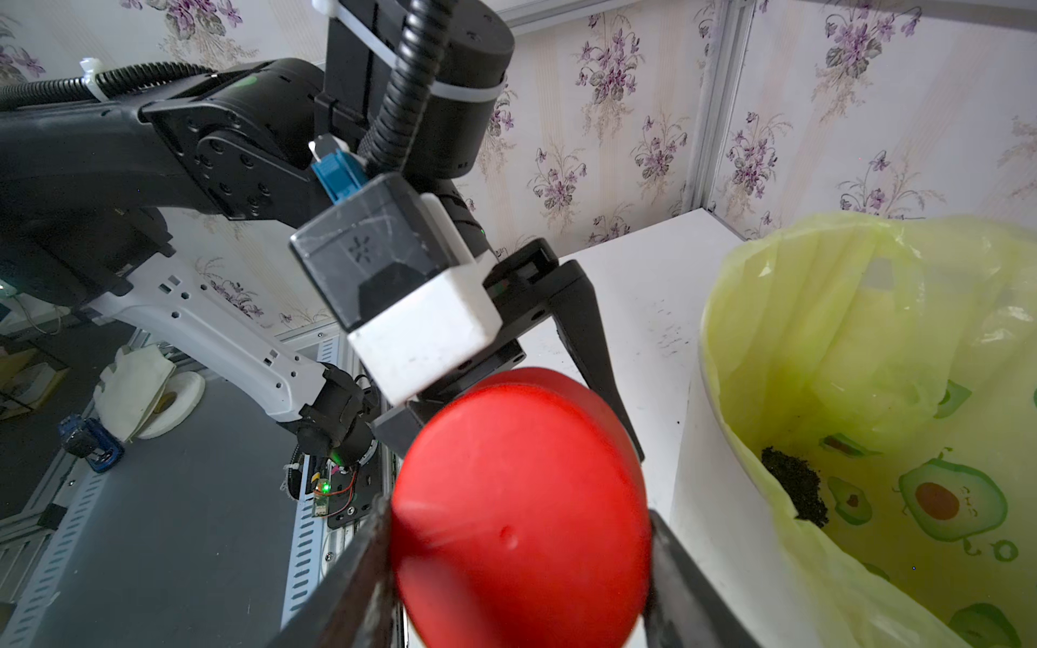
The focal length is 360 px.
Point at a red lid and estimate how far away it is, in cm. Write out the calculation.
Position in the image: (524, 530)
Endpoints: (392, 508), (647, 508)
Apparent span = 647 - 392 = 255 px
Real span: about 5.9 cm
Distance = focal length * real span / apparent span = 360 * 5.9 / 255 = 8.3 cm
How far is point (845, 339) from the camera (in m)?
0.301
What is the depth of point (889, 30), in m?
0.441
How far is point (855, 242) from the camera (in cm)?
26.6
